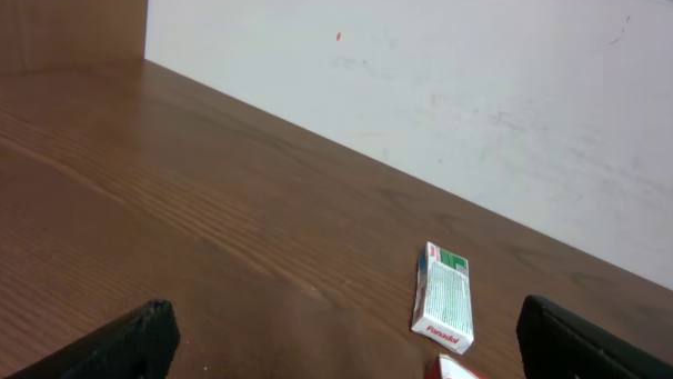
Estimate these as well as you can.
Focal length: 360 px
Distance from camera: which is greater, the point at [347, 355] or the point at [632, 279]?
The point at [632, 279].

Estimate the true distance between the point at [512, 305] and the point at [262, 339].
29.4 centimeters.

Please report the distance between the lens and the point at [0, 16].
45.1 centimeters.

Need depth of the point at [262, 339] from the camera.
27.6 centimeters.

